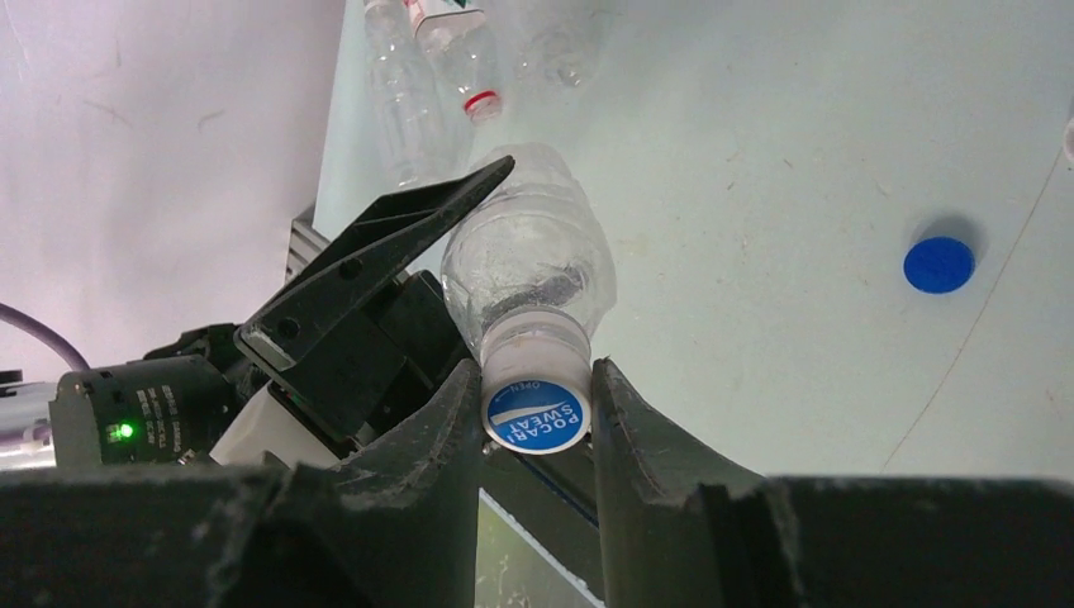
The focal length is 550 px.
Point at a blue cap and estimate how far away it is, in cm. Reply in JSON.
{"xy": [937, 265], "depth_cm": 28.1}
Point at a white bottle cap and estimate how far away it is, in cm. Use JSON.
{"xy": [535, 351], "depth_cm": 13.5}
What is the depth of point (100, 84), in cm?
54.4
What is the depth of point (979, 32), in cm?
26.9
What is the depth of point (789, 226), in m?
0.335
